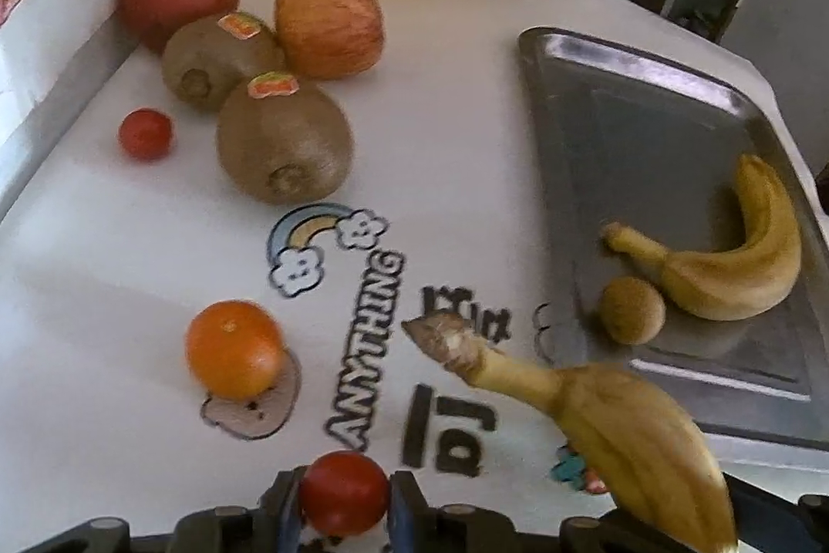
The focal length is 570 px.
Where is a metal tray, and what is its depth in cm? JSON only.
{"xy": [641, 139], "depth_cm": 30.3}
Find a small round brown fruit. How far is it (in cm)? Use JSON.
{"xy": [632, 305], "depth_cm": 21.0}
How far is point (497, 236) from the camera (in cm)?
24.8
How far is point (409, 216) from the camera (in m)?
0.249
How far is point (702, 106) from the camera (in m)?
0.335
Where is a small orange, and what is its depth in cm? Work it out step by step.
Position in the image: (234, 344)
Edges: (231, 300), (237, 400)
Span in pixels = √((237 - 231)² + (400 - 300)²) = 100 px
Physical span ≈ 3.3 cm
Distance from the camera = focal length × physical span / span in pixels = 570 × 3.3 / 100 = 18.8 cm
